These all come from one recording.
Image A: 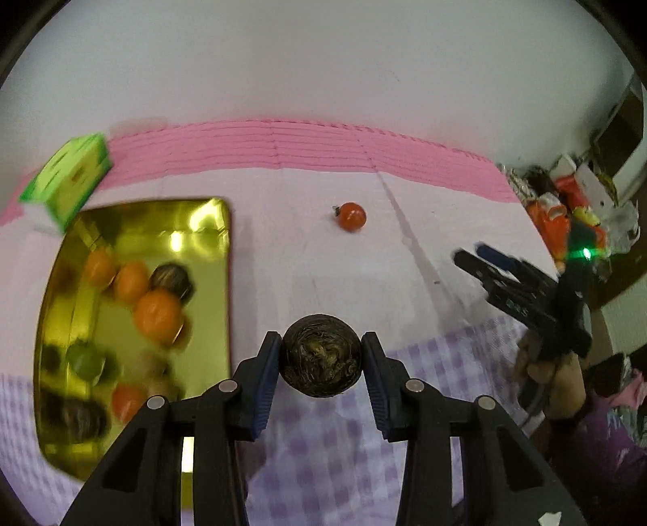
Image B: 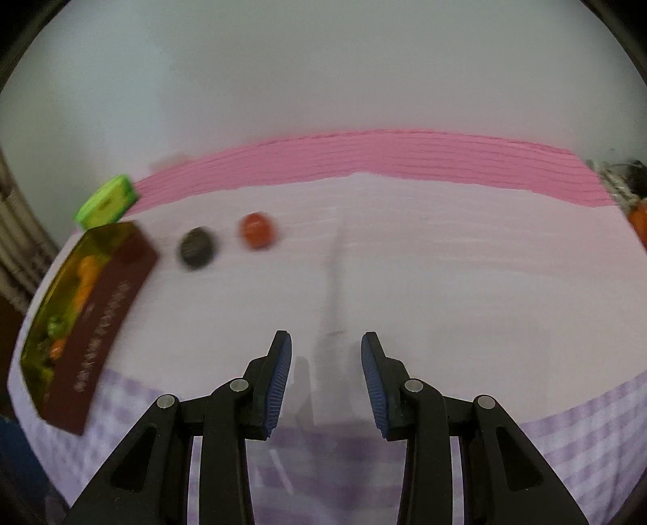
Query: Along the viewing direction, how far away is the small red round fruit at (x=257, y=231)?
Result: 202 millimetres
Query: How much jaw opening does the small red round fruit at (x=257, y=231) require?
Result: 31 millimetres
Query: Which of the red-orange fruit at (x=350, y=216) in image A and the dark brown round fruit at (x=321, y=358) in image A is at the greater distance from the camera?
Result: the red-orange fruit
